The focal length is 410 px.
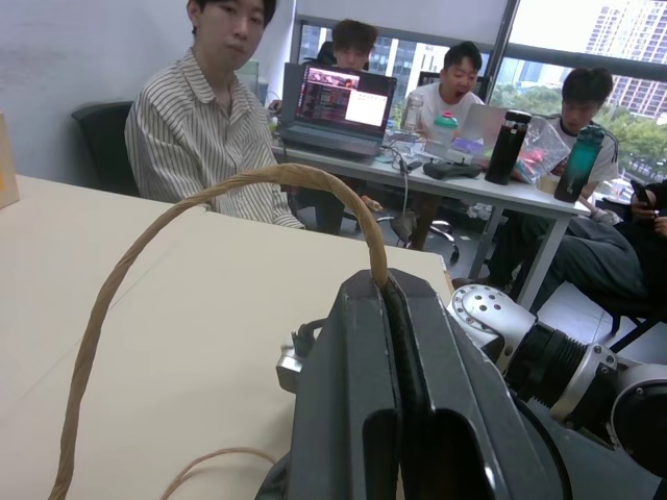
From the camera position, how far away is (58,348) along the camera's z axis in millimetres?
386

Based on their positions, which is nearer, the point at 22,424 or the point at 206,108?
the point at 22,424

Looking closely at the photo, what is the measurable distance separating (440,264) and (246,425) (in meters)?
0.471

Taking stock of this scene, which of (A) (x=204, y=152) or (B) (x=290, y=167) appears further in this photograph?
(A) (x=204, y=152)

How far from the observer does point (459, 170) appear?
110.2 centimetres

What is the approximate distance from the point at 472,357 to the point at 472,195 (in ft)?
3.556

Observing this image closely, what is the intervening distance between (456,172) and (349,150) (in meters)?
0.297

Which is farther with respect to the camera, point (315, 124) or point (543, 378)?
point (315, 124)

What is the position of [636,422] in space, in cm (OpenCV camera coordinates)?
(20.1, 11.3, 26.7)

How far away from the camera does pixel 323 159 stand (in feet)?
3.435

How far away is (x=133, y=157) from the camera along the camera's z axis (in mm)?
848

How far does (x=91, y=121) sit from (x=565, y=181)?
1209mm

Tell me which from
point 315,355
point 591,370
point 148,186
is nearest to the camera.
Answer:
point 315,355

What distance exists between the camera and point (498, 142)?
3.637 ft

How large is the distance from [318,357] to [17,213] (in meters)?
0.704

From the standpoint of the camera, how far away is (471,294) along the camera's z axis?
0.356 metres

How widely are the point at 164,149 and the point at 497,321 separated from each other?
0.746 m

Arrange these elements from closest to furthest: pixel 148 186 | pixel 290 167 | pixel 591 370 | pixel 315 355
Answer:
pixel 315 355 → pixel 290 167 → pixel 591 370 → pixel 148 186

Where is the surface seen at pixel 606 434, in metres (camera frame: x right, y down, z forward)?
(0.199, 0.133, 0.293)

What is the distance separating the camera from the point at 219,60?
34.60 inches

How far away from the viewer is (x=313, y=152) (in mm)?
1076

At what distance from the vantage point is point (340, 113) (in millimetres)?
1115

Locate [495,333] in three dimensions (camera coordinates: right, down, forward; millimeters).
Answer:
(130, 65, 327)
